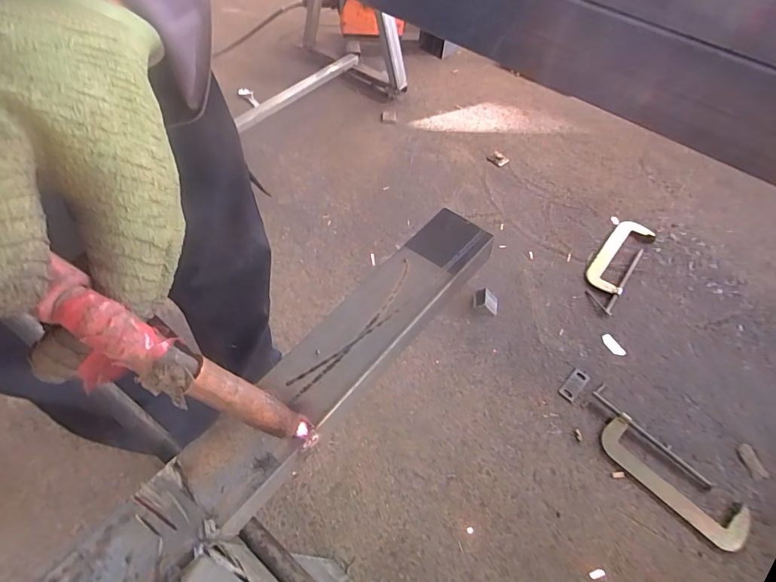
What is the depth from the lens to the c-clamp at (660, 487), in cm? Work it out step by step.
Edges: (592, 396), (751, 527)
Real size across the view: about 47.8 cm
Size in pixels = sqrt((751 - 592)^2 + (527 - 396)^2) = 206 px
Focal length: about 420 px
Depth = focal length * real size / size in pixels = 420 * 47.8 / 206 = 97.5 cm
